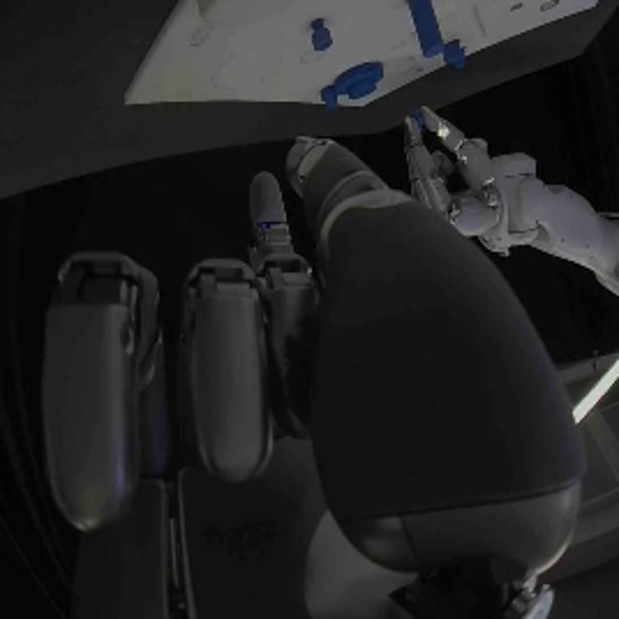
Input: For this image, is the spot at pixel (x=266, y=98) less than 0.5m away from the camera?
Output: yes
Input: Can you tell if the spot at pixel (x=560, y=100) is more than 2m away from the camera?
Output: no
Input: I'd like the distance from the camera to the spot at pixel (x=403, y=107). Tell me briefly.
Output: That's 0.532m.
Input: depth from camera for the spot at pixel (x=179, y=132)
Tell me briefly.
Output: It's roughly 0.298m from the lens.
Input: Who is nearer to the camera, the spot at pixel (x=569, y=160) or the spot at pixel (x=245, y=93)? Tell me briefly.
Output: The spot at pixel (x=245, y=93) is in front.
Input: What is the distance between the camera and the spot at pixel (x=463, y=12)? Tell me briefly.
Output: It's 0.210m away.
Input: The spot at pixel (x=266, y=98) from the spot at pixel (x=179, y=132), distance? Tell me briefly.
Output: Roughly 0.100m.
